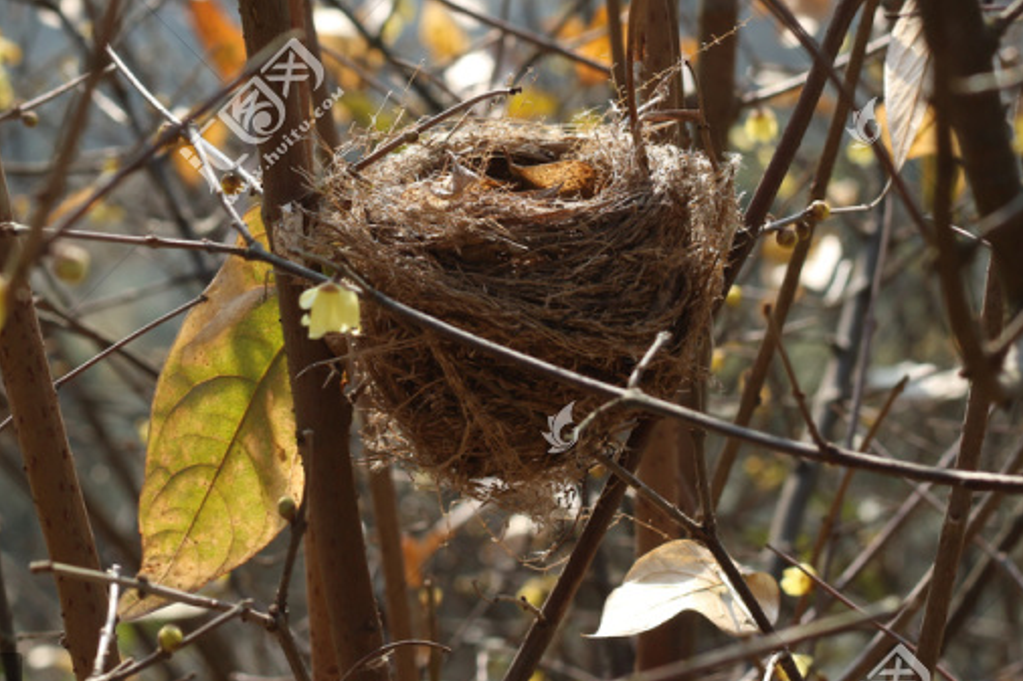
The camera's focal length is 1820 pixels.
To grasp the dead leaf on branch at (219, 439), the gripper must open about 0.038 metres.
